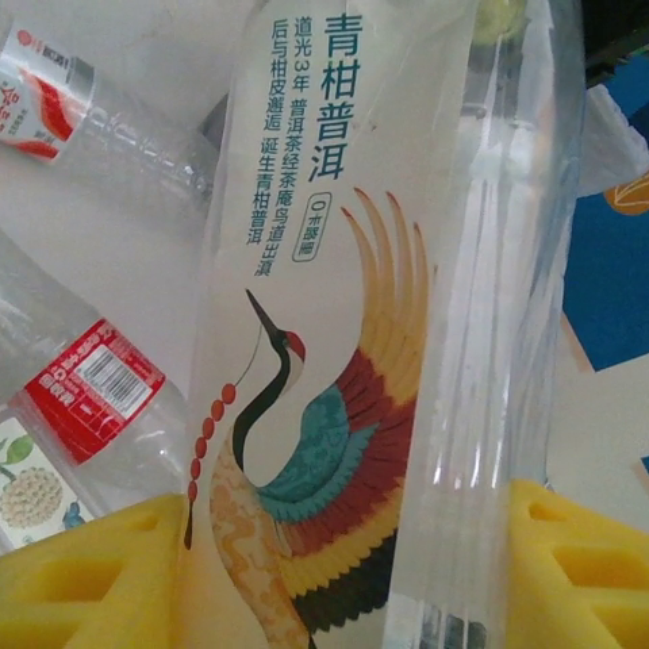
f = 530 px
Operator: A guess about which side of the red-white bottle at (34, 95) the big bird-label bottle at (330, 311) is on turned out correct. Which side was guessed, right or left?
Robot: Right.
Operator: In a re-render with exponential distance fog, which would show weaker contrast, the big bird-label bottle at (330, 311) or the red-white bottle at (34, 95)?
Robot: The red-white bottle.
Operator: If both were the same real size, which would look bigger in the photo: the red-white bottle at (34, 95) or the big bird-label bottle at (330, 311)?
Robot: The big bird-label bottle.
Operator: Swiping the red-white bottle at (34, 95) toward the gripper: left or right, from the camera's view?
Robot: Right.
